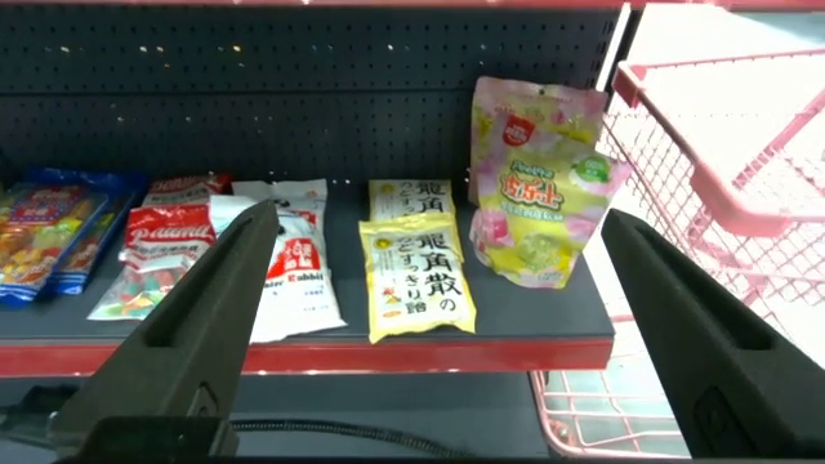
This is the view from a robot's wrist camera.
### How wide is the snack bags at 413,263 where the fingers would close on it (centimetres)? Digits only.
11.7

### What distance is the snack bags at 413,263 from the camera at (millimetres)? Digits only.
543

